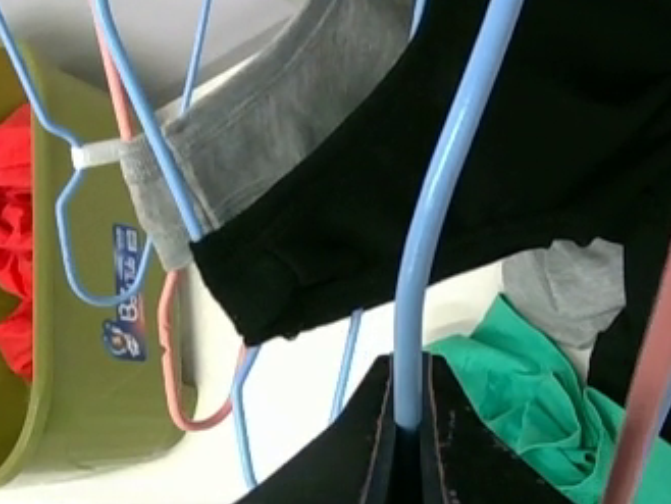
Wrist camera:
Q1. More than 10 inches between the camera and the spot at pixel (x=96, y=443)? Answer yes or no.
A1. yes

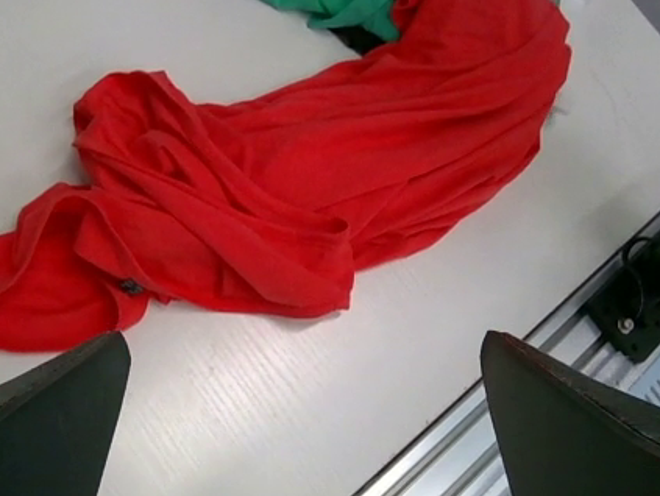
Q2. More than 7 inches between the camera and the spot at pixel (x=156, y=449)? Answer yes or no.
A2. yes

